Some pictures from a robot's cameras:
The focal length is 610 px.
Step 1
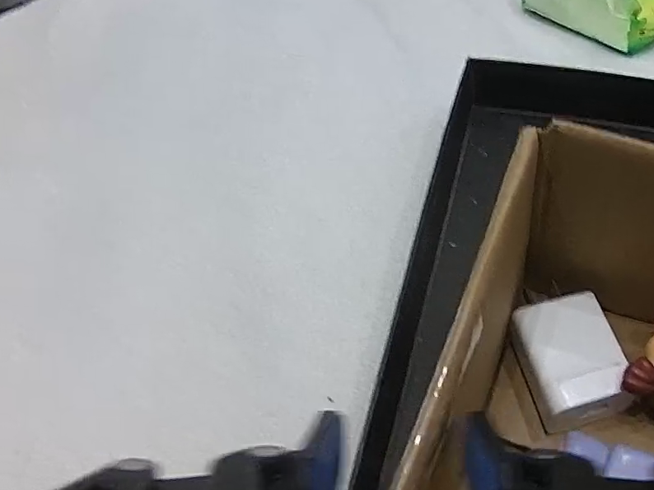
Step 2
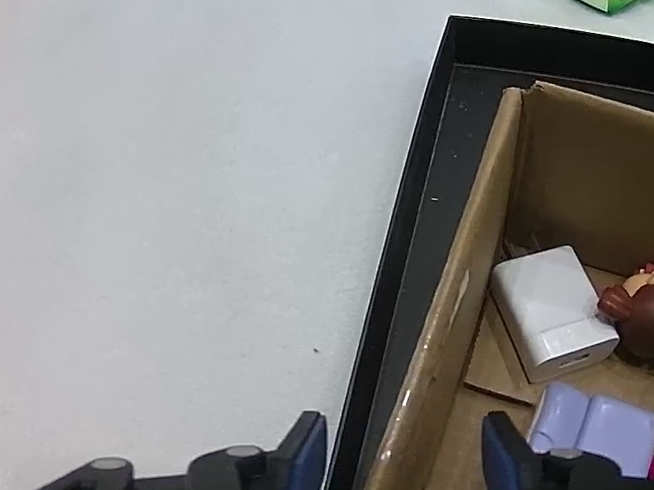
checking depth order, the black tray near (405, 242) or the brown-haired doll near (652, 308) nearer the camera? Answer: the brown-haired doll
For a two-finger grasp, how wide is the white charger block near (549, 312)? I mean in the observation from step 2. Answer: 3.9cm
